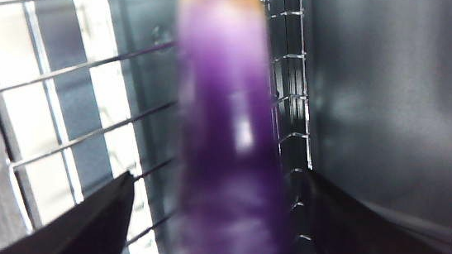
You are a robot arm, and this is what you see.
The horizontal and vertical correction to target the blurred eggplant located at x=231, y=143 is 0.2 inches to the right and 0.1 inches up.
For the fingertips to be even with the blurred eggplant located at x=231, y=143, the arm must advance 0.8 inches.
